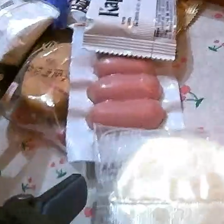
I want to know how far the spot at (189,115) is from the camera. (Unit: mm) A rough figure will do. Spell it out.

One hundred seventy-three millimetres.

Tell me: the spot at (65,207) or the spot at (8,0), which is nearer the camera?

The spot at (65,207).

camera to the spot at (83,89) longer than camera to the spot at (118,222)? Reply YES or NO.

YES.

